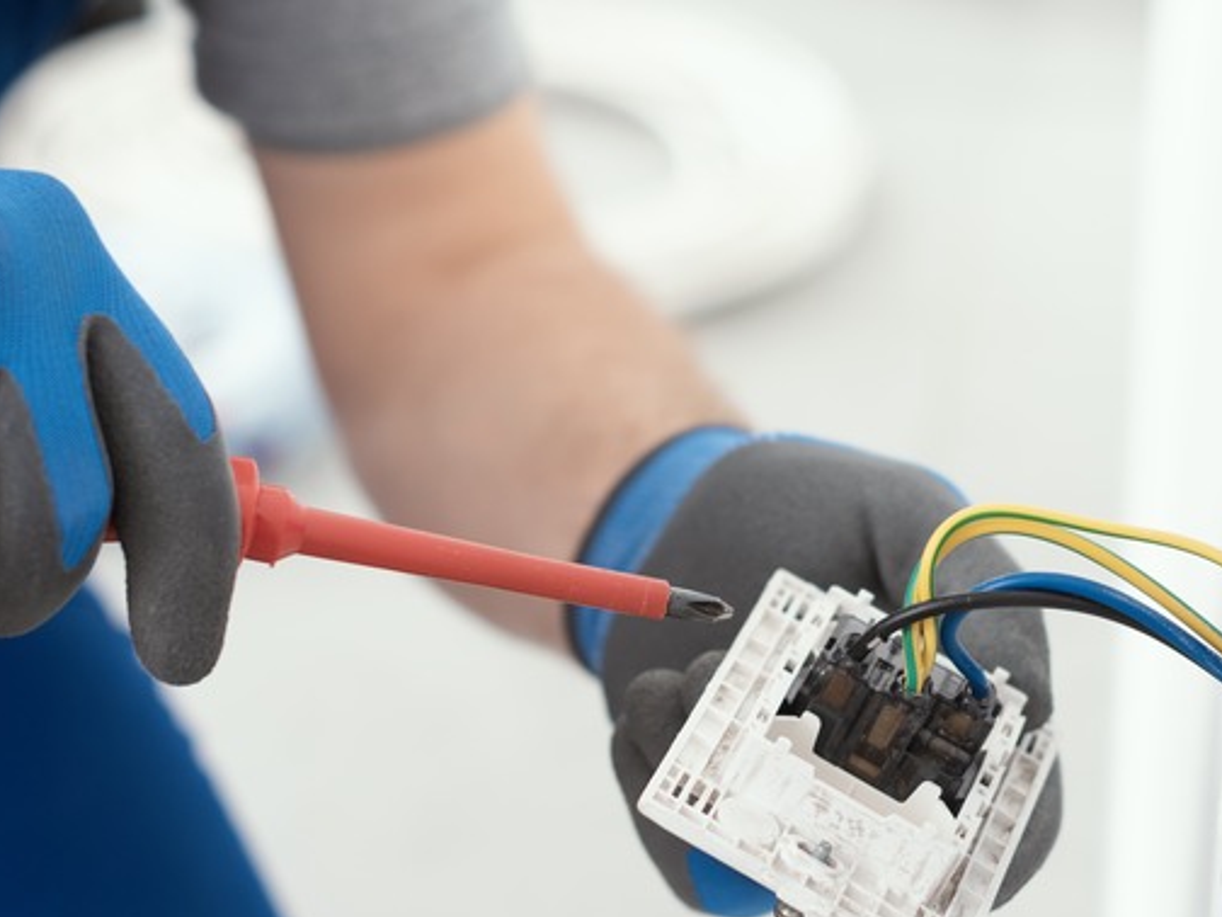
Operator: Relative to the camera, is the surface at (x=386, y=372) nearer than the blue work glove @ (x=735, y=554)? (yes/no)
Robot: No
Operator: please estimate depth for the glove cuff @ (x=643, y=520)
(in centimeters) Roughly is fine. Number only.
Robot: 81
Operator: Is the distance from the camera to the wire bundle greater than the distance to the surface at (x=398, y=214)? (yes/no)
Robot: No
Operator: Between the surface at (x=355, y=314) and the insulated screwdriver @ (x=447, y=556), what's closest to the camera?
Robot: insulated screwdriver @ (x=447, y=556)
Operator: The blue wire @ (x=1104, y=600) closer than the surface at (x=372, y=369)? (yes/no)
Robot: Yes
